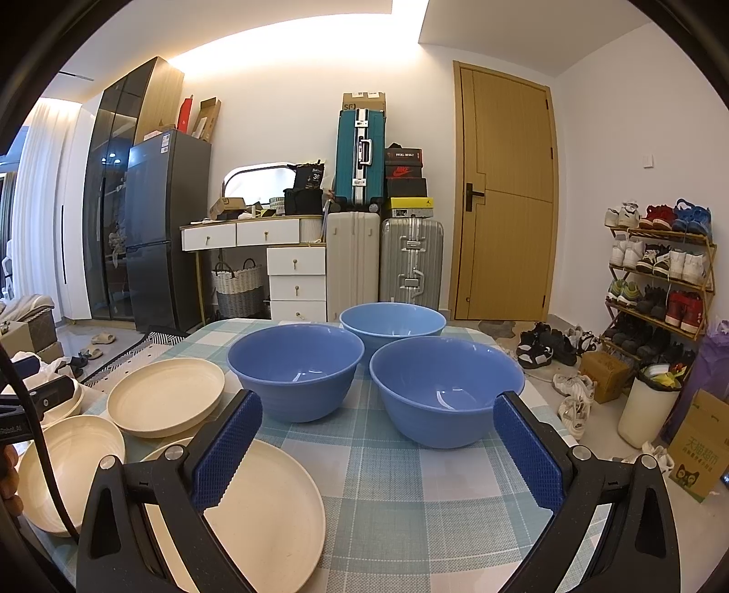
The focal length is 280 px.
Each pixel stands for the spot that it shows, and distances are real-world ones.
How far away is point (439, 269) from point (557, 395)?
40.11 inches

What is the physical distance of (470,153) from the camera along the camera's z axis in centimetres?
199.6

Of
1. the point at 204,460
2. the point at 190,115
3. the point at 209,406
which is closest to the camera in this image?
the point at 204,460

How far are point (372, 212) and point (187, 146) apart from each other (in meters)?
1.615

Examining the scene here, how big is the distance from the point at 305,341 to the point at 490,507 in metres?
0.352

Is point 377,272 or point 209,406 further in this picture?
point 377,272

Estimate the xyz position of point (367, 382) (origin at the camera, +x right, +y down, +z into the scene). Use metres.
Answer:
(-0.013, 0.109, 0.453)

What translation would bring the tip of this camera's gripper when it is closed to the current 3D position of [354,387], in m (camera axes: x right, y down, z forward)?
(-0.036, 0.078, 0.304)

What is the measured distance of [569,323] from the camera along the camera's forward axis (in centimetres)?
207.4

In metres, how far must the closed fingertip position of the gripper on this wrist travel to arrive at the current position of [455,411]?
0.133

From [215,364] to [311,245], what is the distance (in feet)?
4.401

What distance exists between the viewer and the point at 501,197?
6.965 ft

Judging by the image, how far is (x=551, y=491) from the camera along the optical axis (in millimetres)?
58

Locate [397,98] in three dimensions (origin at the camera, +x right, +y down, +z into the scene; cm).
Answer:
(17.7, -180.0, 180.7)

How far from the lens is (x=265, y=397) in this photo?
0.288 metres

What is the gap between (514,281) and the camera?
92.45 inches

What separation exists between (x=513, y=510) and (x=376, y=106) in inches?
88.76

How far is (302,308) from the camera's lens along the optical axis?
1.789m

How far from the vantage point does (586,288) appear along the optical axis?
1848 mm

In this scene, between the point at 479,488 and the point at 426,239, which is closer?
the point at 479,488

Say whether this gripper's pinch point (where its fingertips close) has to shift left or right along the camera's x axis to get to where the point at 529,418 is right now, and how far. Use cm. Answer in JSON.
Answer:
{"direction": "right", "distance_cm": 5.2}

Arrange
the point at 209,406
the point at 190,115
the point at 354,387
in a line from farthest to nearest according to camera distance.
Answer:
the point at 190,115 → the point at 354,387 → the point at 209,406

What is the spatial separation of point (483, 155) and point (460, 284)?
117.9 cm

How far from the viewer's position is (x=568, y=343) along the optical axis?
1.549 metres

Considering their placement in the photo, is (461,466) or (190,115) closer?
(461,466)

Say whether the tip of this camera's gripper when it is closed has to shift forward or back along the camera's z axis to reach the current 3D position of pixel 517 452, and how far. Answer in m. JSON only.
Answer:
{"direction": "back", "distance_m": 0.047}

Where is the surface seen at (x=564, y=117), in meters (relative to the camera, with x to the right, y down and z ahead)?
(1.821, -1.914, 1.713)
